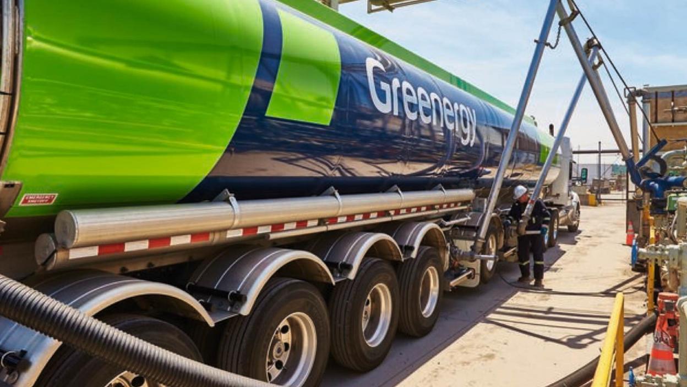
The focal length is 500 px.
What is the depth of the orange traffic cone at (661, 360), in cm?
376.4
